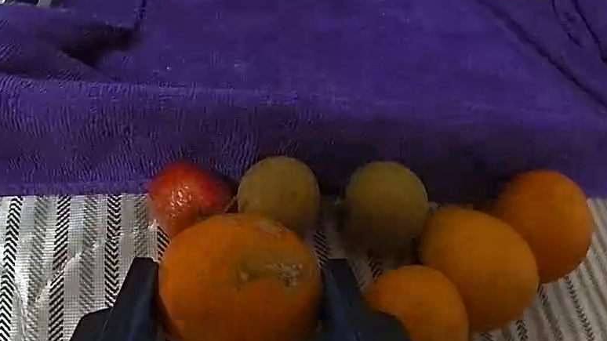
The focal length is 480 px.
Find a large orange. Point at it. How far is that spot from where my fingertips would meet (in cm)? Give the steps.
Where the fingertips would meet: at (238, 274), depth ≈ 13.1 cm
Large orange: at (240, 282), depth ≈ 10.0 cm
Ahead = object depth - fingertip depth = 10.0 - 13.1 = -3.1 cm
Right of the fingertips ≈ 0.0 cm
Down from the fingertips ≈ -0.6 cm
Total distance = sqrt(ahead^2 + right^2 + down^2) = sqrt((-3.1)^2 + 0.0^2 + (-0.6)^2) = 3.2 cm
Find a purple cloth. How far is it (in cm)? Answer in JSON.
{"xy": [336, 27], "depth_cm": 20.6}
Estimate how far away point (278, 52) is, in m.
0.19
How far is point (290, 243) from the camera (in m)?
0.11
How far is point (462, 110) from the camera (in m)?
0.14
